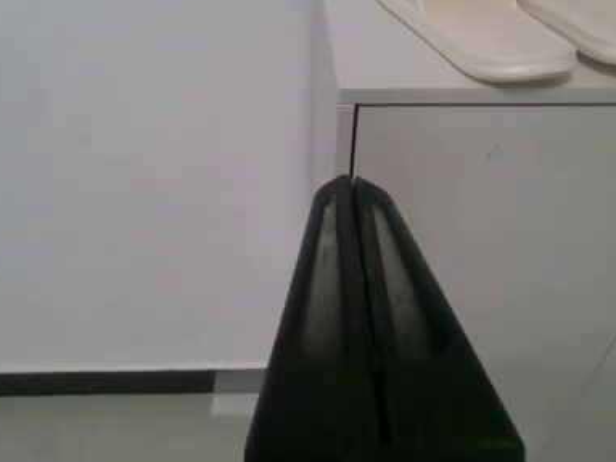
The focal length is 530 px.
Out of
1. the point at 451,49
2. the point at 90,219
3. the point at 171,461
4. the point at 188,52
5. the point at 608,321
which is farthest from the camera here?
the point at 171,461

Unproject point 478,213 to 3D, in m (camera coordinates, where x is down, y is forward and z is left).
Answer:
(-0.009, 0.265, -0.086)

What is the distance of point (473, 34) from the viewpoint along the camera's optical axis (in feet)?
0.775

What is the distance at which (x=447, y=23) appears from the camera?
24.6 centimetres

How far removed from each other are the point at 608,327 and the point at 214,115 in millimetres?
344

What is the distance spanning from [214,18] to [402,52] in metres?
0.220

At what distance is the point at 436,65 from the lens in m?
0.232

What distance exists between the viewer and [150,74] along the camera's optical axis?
1.420 feet

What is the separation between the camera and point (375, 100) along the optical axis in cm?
21.7

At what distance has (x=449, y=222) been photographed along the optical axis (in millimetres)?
268

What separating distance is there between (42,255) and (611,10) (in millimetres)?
542

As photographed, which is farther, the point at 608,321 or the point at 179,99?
the point at 179,99

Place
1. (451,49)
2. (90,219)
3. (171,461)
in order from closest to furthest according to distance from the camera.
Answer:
1. (451,49)
2. (90,219)
3. (171,461)

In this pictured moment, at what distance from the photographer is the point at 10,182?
0.492 metres

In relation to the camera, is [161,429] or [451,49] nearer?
[451,49]

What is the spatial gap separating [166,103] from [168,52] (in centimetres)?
4.6

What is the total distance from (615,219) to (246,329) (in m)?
0.461

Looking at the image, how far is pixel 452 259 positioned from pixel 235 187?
0.272 metres

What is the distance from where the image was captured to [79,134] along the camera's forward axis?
464 mm

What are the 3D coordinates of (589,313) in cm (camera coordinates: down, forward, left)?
(5.2, 33.1, -17.8)

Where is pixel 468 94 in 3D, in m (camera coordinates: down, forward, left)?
(-0.058, 0.219, -0.067)

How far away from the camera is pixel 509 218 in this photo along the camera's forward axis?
0.269m

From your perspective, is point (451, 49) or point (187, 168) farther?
point (187, 168)
